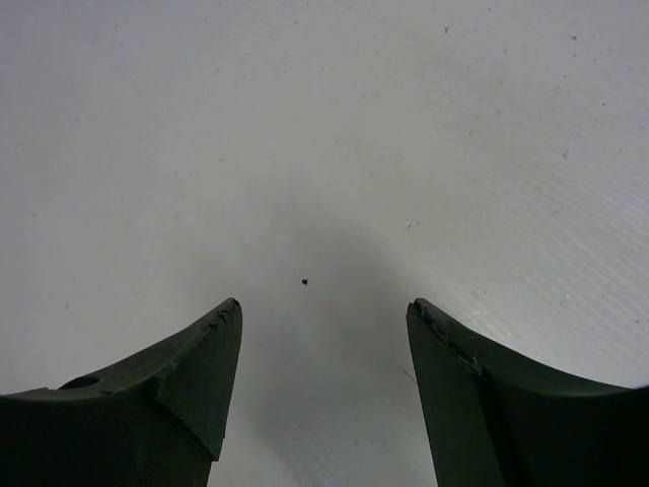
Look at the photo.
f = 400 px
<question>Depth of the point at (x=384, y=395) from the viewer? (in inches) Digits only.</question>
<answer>8.2</answer>
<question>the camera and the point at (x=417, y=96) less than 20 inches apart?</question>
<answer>Yep.</answer>
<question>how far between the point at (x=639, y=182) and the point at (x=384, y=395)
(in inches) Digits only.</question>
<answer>6.8</answer>
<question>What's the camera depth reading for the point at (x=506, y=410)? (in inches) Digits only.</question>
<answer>2.6</answer>
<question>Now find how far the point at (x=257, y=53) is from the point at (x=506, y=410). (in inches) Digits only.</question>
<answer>10.8</answer>
